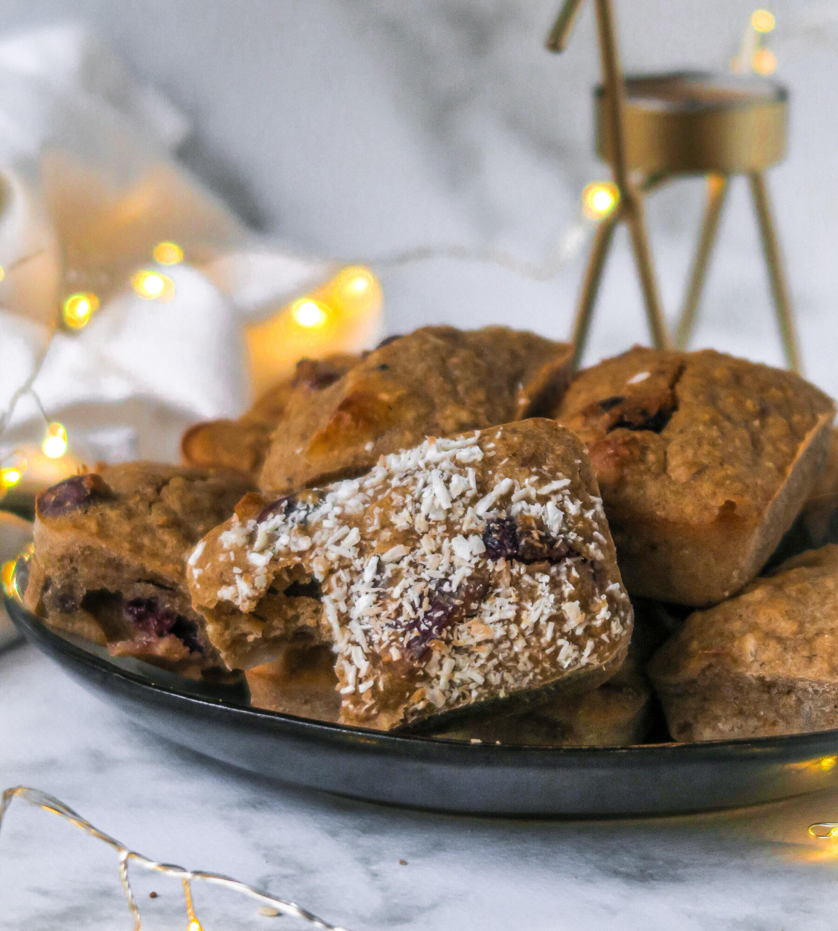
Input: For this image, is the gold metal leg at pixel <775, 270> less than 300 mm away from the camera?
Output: no
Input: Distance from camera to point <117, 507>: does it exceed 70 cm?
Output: no
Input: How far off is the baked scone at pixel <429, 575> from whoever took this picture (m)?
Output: roughly 0.291 m
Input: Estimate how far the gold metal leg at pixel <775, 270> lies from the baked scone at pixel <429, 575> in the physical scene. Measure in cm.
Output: roughly 25.0 cm
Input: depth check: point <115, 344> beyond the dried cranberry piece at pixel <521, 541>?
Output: yes
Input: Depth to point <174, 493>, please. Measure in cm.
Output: roughly 33.4 cm
